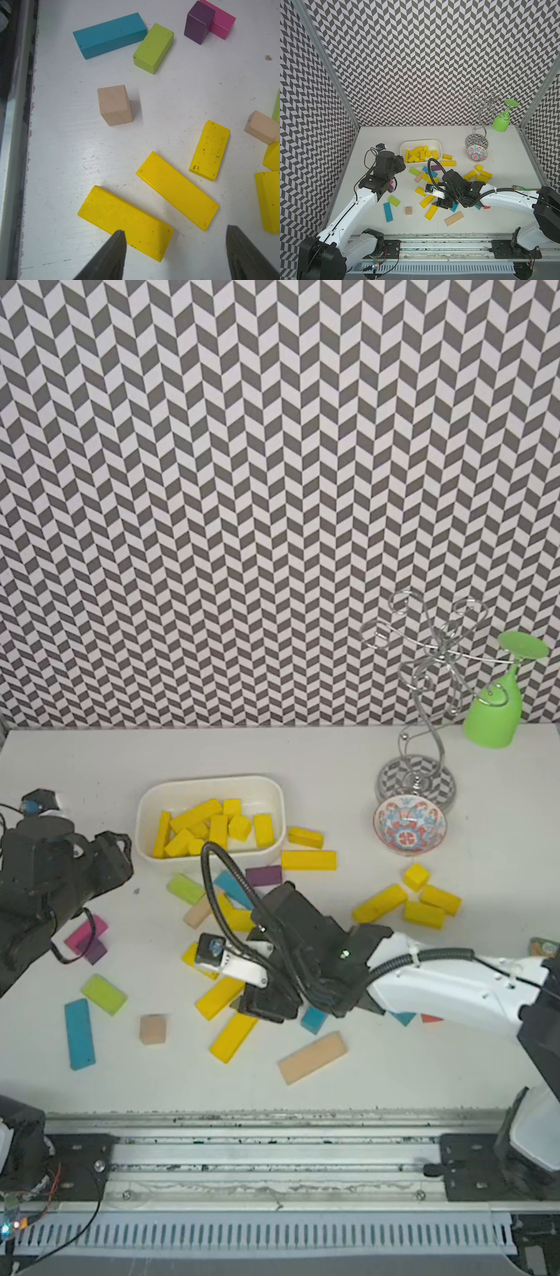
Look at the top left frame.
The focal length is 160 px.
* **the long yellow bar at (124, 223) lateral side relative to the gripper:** left
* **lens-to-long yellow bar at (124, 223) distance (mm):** 151
